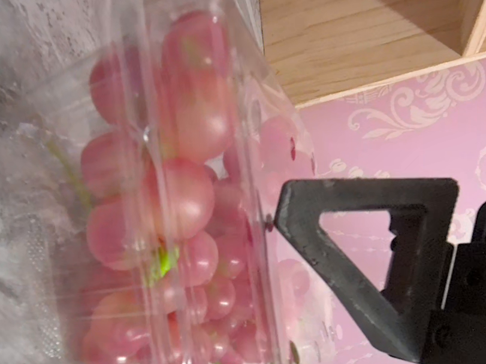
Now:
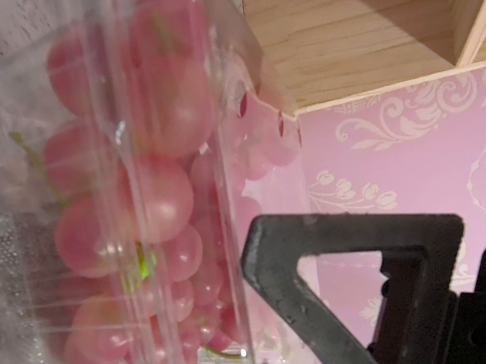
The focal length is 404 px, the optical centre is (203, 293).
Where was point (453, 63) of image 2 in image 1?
[460, 53]
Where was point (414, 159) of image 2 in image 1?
[424, 147]
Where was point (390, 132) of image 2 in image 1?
[400, 121]
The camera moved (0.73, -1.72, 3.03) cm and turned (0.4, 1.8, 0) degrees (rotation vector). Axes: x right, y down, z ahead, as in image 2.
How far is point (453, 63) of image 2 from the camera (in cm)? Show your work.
Same point in image 1: (460, 53)
Lens distortion: small, but non-square pixels can throw off triangulation
Estimated depth ~ 38.7 cm
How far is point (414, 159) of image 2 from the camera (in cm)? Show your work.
Same point in image 1: (424, 147)
Lens distortion: small, but non-square pixels can throw off triangulation
Estimated depth ~ 49.9 cm
